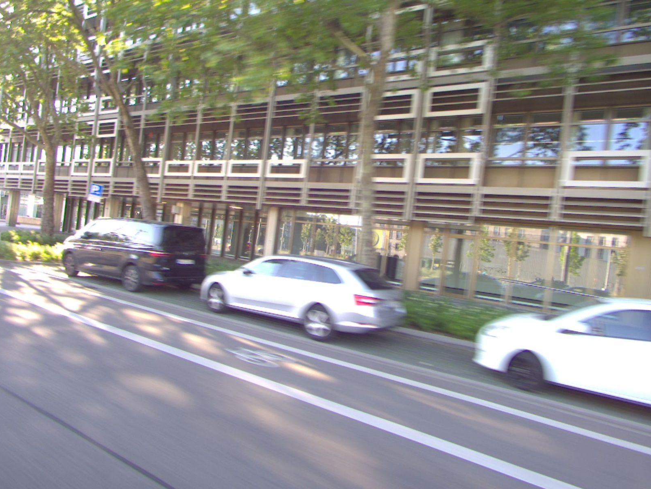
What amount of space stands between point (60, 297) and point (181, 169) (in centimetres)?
1661

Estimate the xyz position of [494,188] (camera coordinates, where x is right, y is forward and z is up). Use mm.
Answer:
(5984, 14272, 1900)

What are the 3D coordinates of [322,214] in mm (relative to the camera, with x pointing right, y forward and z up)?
(-178, 19902, 1416)

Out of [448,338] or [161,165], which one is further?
[161,165]

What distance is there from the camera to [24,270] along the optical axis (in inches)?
508

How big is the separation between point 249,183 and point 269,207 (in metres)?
1.55

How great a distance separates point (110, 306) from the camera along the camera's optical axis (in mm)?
8407

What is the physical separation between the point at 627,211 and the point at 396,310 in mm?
10395

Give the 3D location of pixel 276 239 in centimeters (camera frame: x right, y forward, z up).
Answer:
(-250, 2029, 22)

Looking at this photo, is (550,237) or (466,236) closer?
(550,237)

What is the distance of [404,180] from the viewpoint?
16.0 m

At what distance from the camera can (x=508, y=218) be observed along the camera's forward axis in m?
14.0

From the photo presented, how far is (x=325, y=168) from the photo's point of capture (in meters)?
19.1

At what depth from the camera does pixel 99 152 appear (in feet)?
94.3

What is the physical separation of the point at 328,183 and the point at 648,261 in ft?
40.5

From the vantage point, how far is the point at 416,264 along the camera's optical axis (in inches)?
658

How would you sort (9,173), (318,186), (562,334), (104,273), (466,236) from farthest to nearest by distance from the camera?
(9,173) > (318,186) > (466,236) > (104,273) > (562,334)

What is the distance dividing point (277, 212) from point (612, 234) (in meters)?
14.0

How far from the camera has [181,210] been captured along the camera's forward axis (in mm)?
24494

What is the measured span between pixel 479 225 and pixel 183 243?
11.3 metres

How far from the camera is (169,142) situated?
23.4 meters

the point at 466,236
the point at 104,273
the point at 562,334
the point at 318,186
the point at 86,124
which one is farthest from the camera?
the point at 86,124

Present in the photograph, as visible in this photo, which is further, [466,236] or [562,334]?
[466,236]
